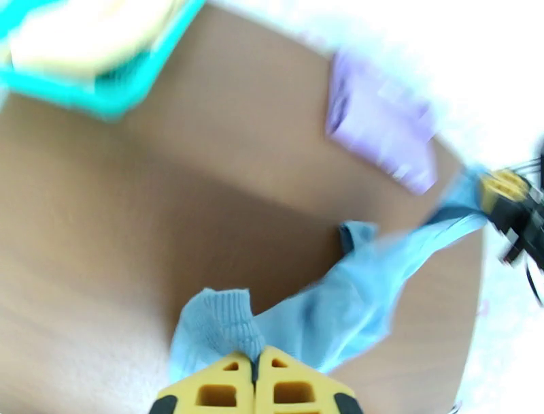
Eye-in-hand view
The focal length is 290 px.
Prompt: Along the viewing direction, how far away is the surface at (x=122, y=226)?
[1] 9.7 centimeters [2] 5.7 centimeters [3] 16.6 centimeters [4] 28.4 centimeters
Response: [4]

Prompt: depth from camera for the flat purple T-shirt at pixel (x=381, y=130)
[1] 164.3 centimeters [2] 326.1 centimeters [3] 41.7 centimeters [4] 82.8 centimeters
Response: [3]

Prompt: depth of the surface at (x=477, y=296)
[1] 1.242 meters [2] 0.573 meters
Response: [2]

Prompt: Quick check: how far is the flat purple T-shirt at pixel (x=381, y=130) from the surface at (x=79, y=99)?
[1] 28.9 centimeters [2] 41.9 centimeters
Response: [2]

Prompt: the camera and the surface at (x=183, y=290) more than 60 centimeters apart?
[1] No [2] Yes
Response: [1]

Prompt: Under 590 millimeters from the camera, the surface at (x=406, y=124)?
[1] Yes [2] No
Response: [1]

